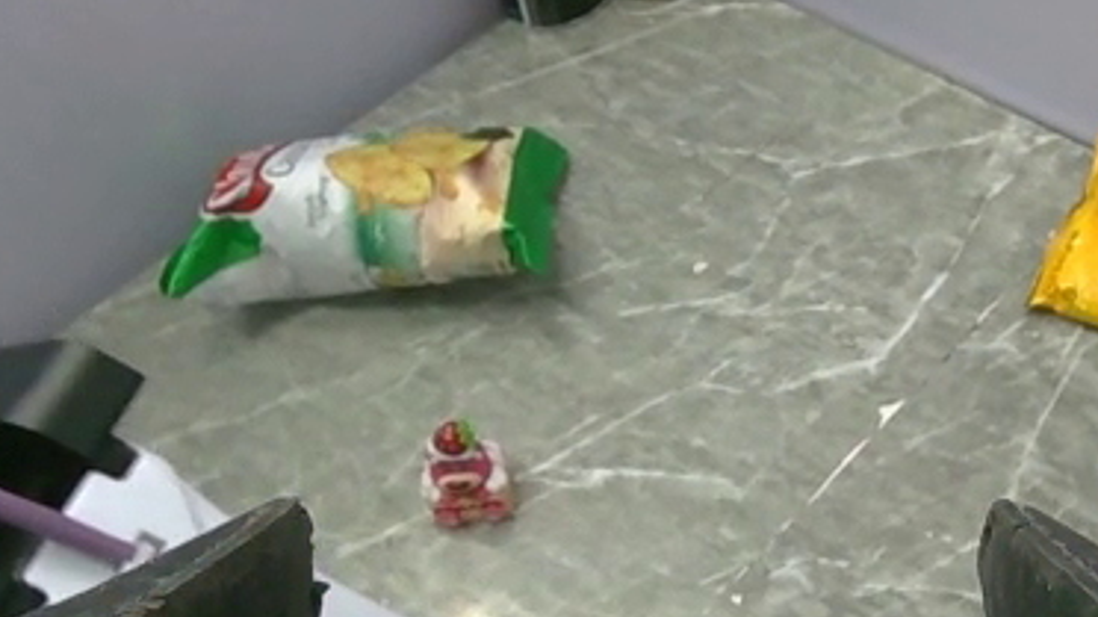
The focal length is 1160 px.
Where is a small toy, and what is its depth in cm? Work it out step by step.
Pixel: (464, 467)
Endpoints: (424, 477), (506, 466)
Apparent size = √((506 − 424)² + (477 − 466)²) = 83 px
Physical size ≈ 4.9 cm
Depth = focal length × physical size ÷ apparent size = 1160 × 4.9 ÷ 83 = 68.5 cm
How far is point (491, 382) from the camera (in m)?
0.784
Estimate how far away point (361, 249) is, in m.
0.767
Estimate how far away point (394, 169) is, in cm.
76.7
